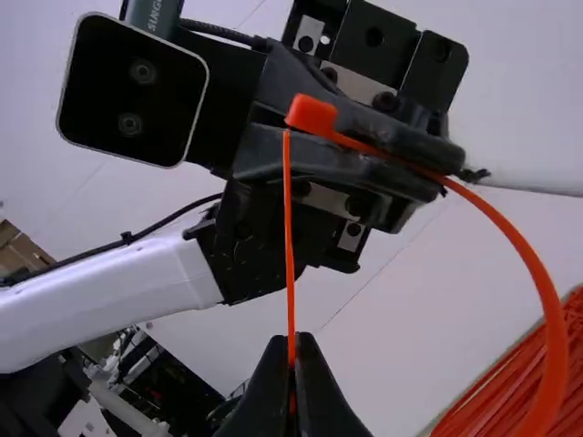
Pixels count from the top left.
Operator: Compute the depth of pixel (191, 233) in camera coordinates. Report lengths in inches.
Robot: Maybe 8.7 inches.
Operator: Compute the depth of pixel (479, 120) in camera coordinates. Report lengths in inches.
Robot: Maybe 26.3 inches.
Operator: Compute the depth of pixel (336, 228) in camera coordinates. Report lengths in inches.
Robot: Maybe 6.1 inches.
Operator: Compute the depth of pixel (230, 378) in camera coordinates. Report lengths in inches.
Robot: Maybe 33.5 inches.
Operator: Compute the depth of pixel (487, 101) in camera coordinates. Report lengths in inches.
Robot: Maybe 24.0 inches.
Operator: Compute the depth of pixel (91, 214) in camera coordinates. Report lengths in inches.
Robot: Maybe 29.4 inches.
